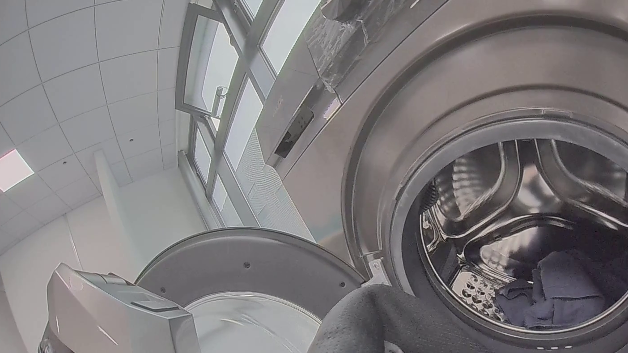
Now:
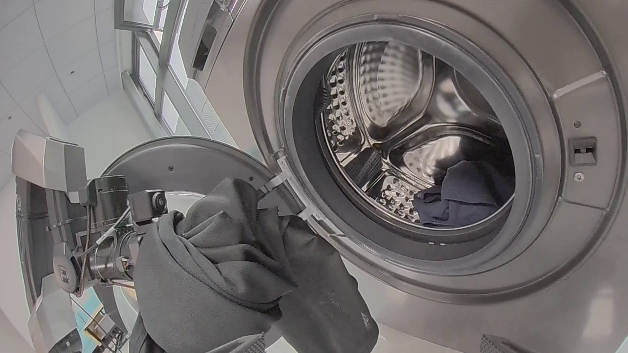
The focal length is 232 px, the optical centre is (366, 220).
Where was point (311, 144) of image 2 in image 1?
[409, 246]
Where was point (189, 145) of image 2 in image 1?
[267, 239]
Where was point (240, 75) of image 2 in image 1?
[339, 166]
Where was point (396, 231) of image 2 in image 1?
[500, 338]
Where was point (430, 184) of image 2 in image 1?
[508, 278]
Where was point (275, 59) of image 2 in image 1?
[392, 151]
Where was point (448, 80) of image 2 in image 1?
[533, 170]
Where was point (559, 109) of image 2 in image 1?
out of view
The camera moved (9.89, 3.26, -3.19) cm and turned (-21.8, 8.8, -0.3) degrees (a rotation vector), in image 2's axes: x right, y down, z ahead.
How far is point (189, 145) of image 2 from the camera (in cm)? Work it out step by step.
Match in image 1: (267, 239)
Lens distortion: too large to triangulate
Depth by eye ~ 28.8 cm
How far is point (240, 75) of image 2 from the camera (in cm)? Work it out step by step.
Match in image 1: (339, 166)
Lens distortion: too large to triangulate
Depth by eye ~ 26.2 cm
